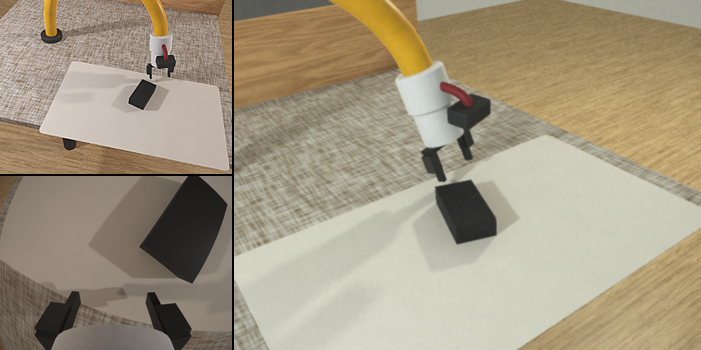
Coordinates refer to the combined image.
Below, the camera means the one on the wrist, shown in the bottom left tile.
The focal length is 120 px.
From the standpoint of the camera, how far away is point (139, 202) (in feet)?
0.362

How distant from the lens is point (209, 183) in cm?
9.9

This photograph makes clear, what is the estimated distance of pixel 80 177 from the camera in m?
0.113

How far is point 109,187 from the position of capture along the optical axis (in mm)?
112

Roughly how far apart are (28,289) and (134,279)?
0.148 metres

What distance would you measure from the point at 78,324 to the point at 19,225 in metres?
0.168

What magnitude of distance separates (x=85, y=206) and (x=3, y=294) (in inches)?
8.62

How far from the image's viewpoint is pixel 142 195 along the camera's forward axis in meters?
0.109

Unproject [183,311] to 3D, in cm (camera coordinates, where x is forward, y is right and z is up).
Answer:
(11.3, 8.0, -5.7)

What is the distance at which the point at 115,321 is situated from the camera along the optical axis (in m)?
0.121

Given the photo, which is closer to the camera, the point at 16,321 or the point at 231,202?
the point at 231,202

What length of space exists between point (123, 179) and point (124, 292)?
129mm

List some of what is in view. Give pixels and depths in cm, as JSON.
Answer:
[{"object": "block", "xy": [187, 229], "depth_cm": 8.1}]

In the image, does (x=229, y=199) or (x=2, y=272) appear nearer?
(x=229, y=199)

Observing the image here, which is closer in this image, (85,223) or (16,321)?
(85,223)

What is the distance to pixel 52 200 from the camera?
0.118 metres

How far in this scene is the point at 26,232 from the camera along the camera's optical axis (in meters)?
0.124

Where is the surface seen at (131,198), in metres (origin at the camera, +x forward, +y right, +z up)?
(0.111, 0.017, 0.070)
